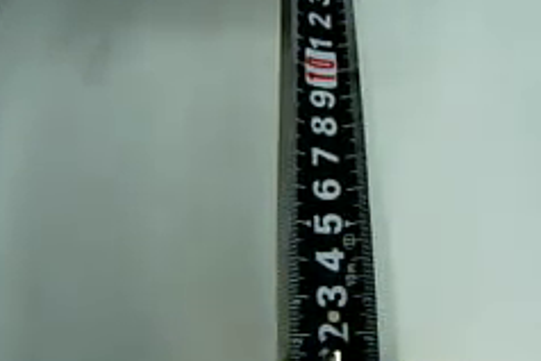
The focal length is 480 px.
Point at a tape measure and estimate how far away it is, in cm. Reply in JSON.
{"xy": [335, 359], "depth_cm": 10.7}
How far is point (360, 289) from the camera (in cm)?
11.5
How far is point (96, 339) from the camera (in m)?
0.13
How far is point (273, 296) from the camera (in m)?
0.13
